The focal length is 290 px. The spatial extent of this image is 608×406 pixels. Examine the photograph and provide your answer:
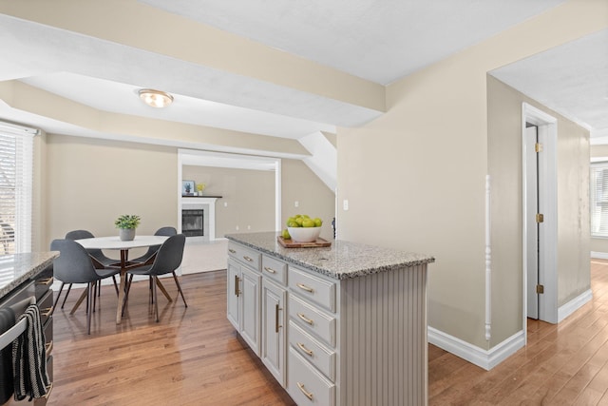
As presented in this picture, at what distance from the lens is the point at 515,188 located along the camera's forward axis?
2.28 m

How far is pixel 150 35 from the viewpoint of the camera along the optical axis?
69.1 inches

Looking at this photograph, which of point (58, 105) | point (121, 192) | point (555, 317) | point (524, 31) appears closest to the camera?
point (524, 31)

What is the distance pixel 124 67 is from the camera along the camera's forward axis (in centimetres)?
193

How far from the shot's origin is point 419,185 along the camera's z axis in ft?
8.16

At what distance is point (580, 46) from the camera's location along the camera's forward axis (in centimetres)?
173

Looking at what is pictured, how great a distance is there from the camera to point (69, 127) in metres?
3.65

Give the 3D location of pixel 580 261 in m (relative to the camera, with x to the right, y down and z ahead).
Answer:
(3.15, 0.66, 3.28)

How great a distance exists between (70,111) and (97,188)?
45.0 inches

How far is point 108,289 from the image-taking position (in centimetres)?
393

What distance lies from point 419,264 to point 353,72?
1841mm

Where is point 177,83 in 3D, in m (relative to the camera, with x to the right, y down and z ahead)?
(-0.96, -0.90, 2.17)

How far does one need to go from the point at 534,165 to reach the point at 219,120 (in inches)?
154

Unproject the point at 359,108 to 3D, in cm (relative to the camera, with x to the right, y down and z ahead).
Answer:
(52, -88, 270)

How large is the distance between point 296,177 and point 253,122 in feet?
7.12

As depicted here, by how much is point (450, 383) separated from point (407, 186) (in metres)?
1.51

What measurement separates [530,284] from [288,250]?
8.72 feet

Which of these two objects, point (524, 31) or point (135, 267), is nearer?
point (524, 31)

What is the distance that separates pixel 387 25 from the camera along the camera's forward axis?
6.21 feet

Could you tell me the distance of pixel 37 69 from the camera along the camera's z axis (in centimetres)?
197

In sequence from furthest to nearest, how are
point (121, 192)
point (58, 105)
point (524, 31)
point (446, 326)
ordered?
1. point (121, 192)
2. point (58, 105)
3. point (446, 326)
4. point (524, 31)

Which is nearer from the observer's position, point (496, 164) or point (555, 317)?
point (496, 164)

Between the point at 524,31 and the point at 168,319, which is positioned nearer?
the point at 524,31
